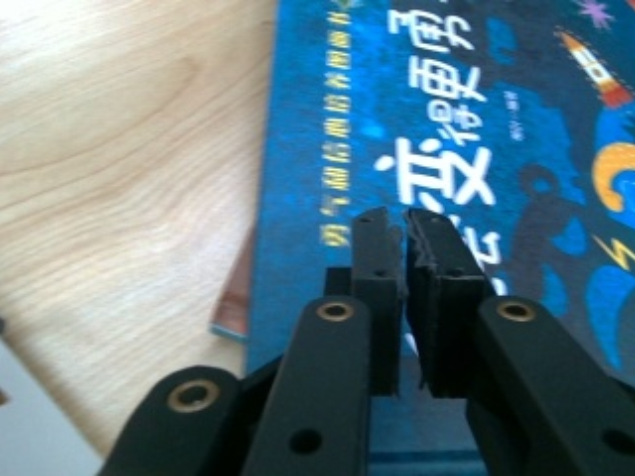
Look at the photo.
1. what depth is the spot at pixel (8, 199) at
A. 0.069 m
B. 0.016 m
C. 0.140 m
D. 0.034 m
C
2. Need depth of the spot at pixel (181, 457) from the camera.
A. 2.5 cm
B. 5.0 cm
B
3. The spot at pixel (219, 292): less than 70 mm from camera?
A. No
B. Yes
A
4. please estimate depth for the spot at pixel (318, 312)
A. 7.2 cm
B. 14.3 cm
A
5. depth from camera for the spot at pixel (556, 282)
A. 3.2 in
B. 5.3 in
B
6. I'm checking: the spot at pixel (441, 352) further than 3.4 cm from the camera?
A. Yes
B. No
A
